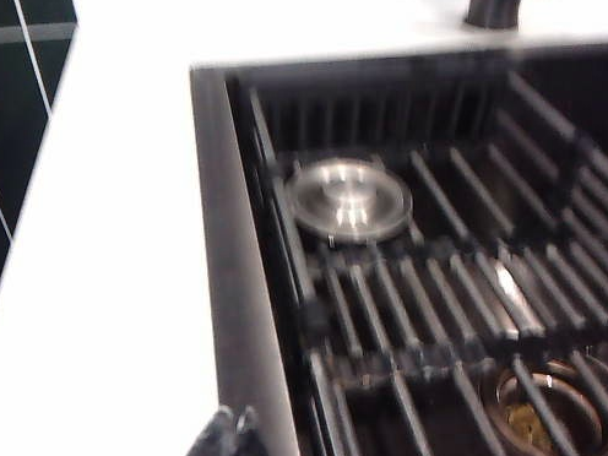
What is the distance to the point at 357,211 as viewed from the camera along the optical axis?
0.36 m

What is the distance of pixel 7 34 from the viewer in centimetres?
47.0

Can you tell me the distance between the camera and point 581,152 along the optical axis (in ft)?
1.11

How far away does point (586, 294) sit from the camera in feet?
1.08

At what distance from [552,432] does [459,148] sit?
9.49 inches

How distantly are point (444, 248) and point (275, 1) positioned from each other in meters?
0.28

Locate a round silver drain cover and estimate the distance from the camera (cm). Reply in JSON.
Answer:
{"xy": [349, 199], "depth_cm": 36.5}

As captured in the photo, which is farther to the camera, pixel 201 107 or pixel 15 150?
pixel 15 150

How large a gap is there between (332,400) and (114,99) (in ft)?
0.81

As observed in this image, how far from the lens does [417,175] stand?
43.7 cm

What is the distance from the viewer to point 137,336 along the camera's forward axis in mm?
214

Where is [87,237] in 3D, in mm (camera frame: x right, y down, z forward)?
(-100, 4, 256)

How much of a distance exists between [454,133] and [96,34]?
0.30 metres

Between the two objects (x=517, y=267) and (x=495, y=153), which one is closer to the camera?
(x=517, y=267)

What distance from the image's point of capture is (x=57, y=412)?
0.620 feet

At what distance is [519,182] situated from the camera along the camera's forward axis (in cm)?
41.4

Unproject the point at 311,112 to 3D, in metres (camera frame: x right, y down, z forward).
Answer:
(0.006, -0.085, 0.405)

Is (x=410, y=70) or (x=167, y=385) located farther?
(x=410, y=70)
